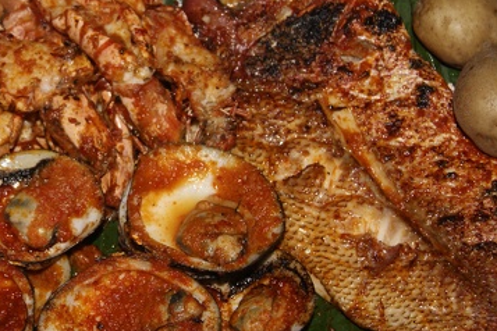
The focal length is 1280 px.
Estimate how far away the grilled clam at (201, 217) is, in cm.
54.7
